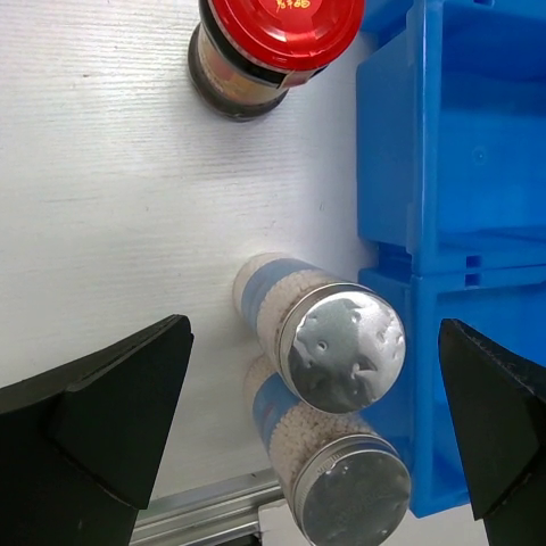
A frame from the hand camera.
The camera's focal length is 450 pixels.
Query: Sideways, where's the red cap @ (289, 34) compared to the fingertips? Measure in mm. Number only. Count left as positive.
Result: +11
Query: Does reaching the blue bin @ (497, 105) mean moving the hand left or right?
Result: right
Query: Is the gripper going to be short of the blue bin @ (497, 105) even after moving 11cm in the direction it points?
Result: Yes.
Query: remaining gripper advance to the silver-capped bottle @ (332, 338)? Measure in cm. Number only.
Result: 2.0
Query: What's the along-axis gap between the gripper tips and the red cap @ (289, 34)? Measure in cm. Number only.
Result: 10.5
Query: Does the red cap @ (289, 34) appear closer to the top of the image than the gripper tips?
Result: Yes.
